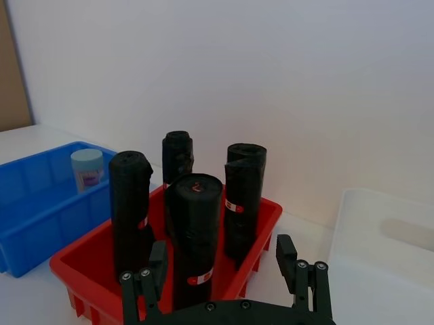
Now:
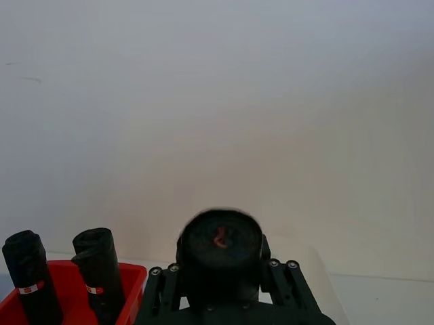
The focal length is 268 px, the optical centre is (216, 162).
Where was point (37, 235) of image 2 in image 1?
[190, 140]
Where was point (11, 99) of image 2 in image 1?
[185, 11]
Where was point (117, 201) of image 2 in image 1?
[259, 134]
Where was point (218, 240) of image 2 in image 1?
moved
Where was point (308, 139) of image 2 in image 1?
out of view
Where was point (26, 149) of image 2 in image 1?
[185, 65]
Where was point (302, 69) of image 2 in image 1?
out of view
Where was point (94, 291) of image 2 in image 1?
[234, 208]
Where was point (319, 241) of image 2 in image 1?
out of view
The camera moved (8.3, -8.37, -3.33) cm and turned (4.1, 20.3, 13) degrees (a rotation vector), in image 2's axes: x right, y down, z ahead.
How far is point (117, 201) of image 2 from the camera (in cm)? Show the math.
Same point in image 1: (259, 134)
Lens distortion: small
Without the rotation = (259, 134) rotated by (-4.1, -20.3, -13) degrees = (159, 155)
Disparity in y = 155 - 201 = -46 px
Pixels from centre = 155 - 162 = -7 px
Depth = (focal length · move down - pixels from centre · move ahead) / disparity = (268 · (-8.37) - (-7) · (-3.33)) / (-46) = (-2243.16 - 23.31) / (-46) = -2266.47 / (-46) = 49.3 cm
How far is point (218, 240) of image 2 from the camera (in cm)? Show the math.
Same point in image 1: it moved, so can't triangulate
Depth ≈ 13.2 cm
